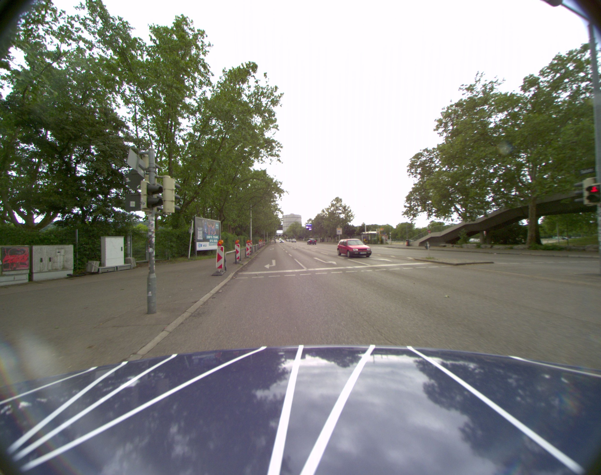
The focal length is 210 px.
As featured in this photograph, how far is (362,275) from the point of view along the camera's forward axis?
31.0 feet

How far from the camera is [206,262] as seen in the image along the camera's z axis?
1508 cm

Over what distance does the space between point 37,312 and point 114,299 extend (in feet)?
4.61

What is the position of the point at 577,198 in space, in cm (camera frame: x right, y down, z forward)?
(917, -139, 701)

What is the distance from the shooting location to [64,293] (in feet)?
23.0

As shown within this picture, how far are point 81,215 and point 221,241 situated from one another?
1335 cm

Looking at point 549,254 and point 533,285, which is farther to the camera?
point 549,254

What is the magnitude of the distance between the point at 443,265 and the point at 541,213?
19.8 metres

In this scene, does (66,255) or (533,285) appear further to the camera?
(66,255)

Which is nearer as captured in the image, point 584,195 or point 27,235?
point 584,195

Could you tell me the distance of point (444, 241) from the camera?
2931cm

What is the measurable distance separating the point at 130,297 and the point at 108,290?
177 centimetres

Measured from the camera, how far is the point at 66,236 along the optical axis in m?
10.5

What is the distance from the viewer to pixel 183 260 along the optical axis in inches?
619

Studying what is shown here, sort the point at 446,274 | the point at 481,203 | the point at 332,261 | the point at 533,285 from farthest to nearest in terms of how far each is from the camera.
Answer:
the point at 481,203 > the point at 332,261 > the point at 446,274 > the point at 533,285

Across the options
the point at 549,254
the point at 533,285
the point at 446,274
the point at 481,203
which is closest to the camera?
the point at 533,285

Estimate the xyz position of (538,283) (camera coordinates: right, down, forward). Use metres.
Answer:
(7.77, 1.42, 6.92)

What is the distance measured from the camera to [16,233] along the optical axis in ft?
29.9

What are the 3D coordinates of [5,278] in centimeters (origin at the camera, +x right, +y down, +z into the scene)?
(-1093, 143, 778)

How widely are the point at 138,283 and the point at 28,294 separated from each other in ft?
9.30

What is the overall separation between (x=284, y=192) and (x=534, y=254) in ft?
96.2

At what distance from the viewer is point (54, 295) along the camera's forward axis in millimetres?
6717

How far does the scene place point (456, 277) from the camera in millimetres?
8253
